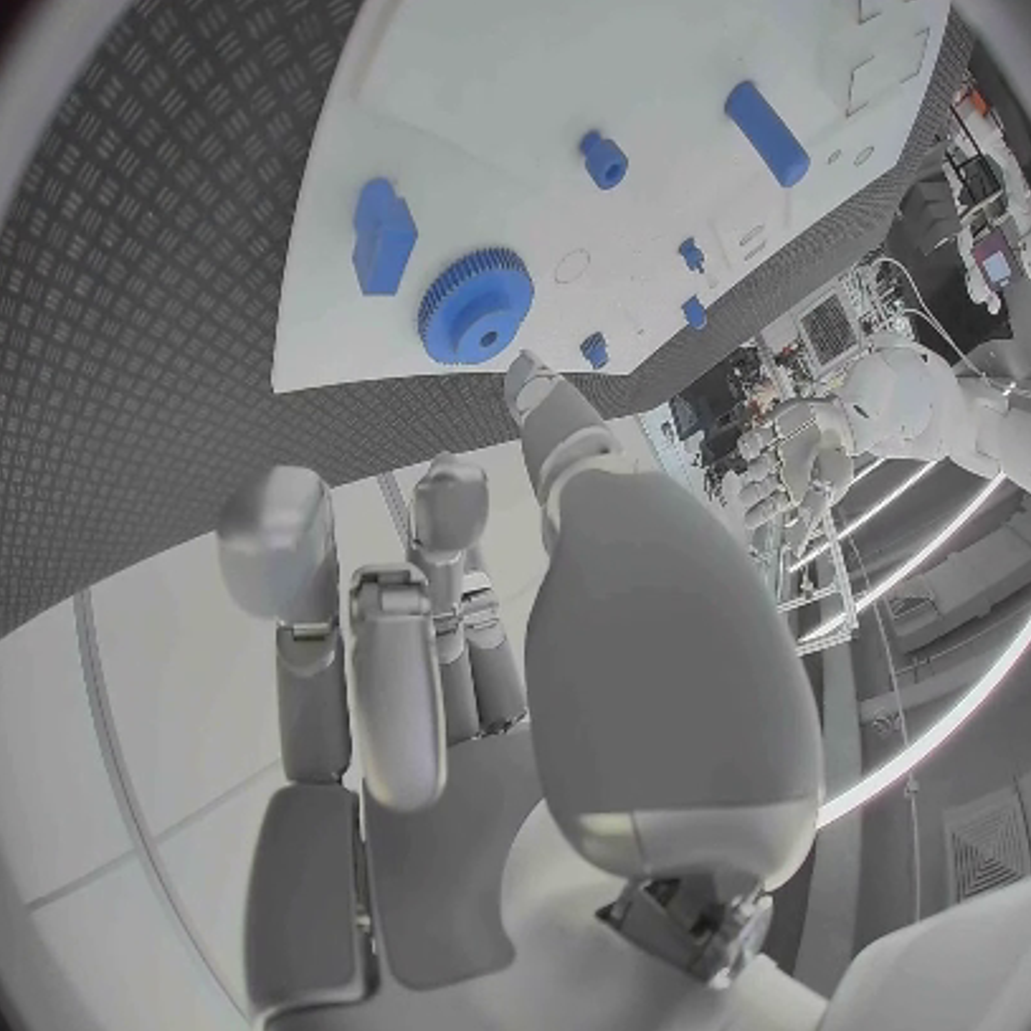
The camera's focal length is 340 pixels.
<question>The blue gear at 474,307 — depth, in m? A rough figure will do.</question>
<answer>Roughly 0.14 metres.</answer>
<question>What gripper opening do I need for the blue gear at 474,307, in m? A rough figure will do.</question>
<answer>Roughly 0.06 metres.</answer>
